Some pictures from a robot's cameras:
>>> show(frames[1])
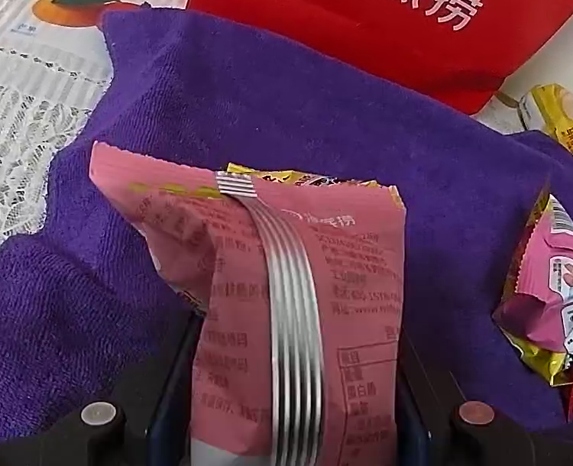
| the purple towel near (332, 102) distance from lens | 249 millimeters. |
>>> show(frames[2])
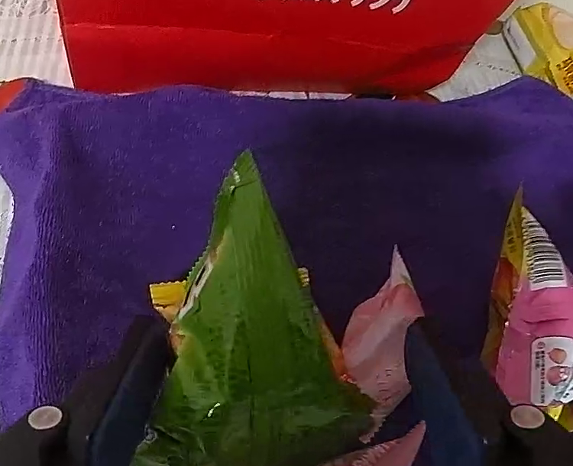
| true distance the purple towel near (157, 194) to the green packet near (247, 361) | 116 millimeters. |
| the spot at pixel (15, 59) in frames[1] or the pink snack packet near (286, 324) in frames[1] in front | The pink snack packet near (286, 324) in frames[1]. |
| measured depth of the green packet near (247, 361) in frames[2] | 101 millimeters. |
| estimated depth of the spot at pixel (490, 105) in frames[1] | 405 millimeters. |
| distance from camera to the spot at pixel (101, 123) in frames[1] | 182 millimeters. |
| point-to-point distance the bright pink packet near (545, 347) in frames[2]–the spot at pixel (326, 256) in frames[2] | 106 millimeters. |
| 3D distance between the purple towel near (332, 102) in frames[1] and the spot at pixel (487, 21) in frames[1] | 116 millimeters. |
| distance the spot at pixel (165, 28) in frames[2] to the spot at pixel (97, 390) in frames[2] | 171 millimeters. |
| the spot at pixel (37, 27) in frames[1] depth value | 220 millimeters. |
